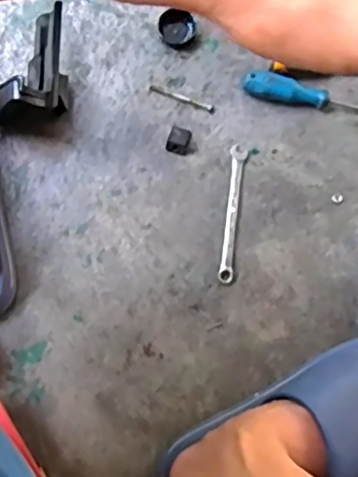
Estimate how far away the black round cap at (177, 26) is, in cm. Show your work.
Opposite edges: (176, 9), (176, 50)
Real size parallel to the image plane: about 4.9 cm
Size in pixels = 50 - 9 = 41 px
Focal length: about 620 px
Depth = focal length * real size / size in pixels = 620 * 4.9 / 41 = 74.1 cm
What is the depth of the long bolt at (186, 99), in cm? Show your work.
Opposite edges: (149, 86), (215, 111)
Real size parallel to the image plane: about 8.3 cm
Size in pixels = sqrt((215 - 149)^2 + (111 - 86)^2) = 71 px
Depth = focal length * real size / size in pixels = 620 * 8.3 / 71 = 72.5 cm
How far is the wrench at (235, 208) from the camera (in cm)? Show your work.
Opposite edges: (240, 148), (223, 285)
Real size parallel to the image plane: about 15.7 cm
Size in pixels = sqrt((240 - 223)^2 + (285 - 148)^2) = 138 px
Depth = focal length * real size / size in pixels = 620 * 15.7 / 138 = 70.5 cm
